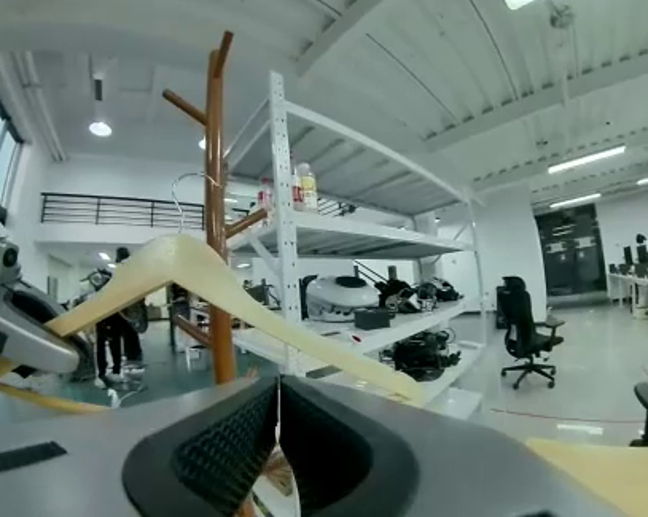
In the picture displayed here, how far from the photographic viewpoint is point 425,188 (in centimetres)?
175.4

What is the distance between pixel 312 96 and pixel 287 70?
376 mm

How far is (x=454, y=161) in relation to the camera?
3.443 meters

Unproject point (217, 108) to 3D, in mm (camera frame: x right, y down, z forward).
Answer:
(-187, -279, 369)

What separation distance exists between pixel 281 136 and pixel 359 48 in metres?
1.437

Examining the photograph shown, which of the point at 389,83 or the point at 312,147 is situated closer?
the point at 312,147

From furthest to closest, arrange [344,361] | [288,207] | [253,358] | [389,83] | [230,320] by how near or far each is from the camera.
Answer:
[253,358]
[389,83]
[288,207]
[230,320]
[344,361]

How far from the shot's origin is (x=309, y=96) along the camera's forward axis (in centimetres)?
187.9

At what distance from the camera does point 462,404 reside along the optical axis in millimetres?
1753

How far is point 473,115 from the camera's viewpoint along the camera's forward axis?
2337 millimetres

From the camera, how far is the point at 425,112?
2296 mm

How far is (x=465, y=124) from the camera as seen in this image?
2.469 meters

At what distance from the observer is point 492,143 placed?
2.915 metres

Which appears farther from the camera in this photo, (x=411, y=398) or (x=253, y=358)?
(x=253, y=358)

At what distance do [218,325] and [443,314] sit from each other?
4.381 ft

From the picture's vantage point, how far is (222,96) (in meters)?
0.380

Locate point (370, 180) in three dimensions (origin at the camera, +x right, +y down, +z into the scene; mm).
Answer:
(310, -506, 1544)

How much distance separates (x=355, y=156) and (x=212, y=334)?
3.791ft

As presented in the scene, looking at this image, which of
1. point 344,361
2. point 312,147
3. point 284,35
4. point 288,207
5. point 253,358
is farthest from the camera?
point 253,358

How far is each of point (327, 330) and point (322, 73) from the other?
6.164 feet

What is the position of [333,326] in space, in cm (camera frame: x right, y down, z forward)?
(5.1, 33.1, 115.1)

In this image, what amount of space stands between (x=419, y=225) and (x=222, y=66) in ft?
7.875

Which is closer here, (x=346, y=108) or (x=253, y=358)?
(x=346, y=108)
